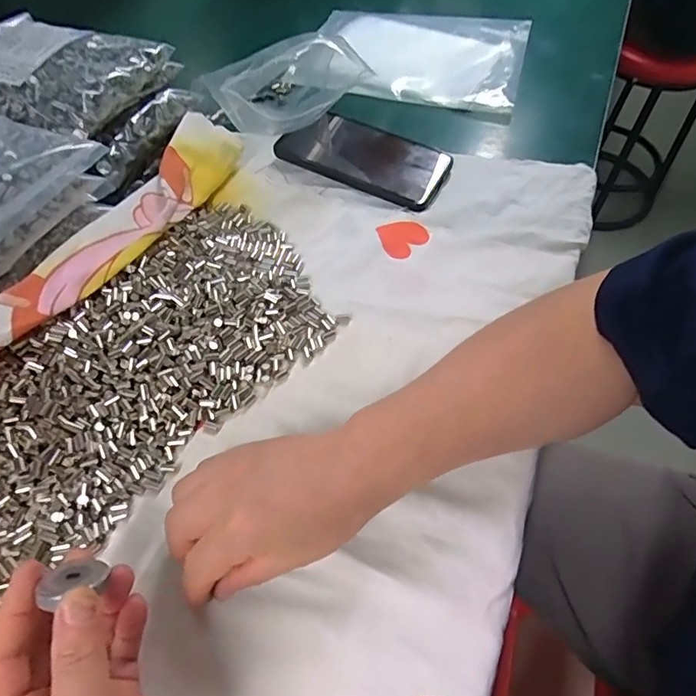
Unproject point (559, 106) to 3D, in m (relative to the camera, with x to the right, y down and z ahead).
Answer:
(0.225, -0.257, 0.520)

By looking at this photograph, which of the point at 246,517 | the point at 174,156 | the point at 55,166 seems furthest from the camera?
the point at 174,156

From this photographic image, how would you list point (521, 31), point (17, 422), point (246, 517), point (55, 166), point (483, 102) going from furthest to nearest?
point (521, 31) > point (483, 102) > point (55, 166) > point (17, 422) > point (246, 517)

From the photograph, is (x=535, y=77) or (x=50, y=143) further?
(x=535, y=77)

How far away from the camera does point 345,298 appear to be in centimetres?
38.6

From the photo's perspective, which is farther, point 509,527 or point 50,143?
point 50,143

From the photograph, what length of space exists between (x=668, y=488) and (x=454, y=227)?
0.298 metres

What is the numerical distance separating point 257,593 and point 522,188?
40.4 centimetres

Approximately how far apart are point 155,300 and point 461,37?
1.657ft

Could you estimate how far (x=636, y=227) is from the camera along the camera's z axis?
1485mm

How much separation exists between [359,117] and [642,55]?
3.281 ft

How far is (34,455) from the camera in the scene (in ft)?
1.008

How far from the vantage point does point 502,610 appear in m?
0.266

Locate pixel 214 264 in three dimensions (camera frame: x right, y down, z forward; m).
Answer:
(-0.108, -0.067, 0.390)

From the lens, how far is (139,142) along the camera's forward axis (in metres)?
0.433

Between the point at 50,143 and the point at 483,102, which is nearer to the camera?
the point at 50,143

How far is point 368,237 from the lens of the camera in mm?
423

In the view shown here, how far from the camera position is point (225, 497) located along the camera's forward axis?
0.243 m

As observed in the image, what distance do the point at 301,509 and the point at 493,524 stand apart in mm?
125

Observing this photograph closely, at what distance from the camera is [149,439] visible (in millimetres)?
318

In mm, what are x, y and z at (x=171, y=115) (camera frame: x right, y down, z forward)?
(-166, -219, 457)

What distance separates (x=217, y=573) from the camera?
0.796ft

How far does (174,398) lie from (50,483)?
8.9 centimetres
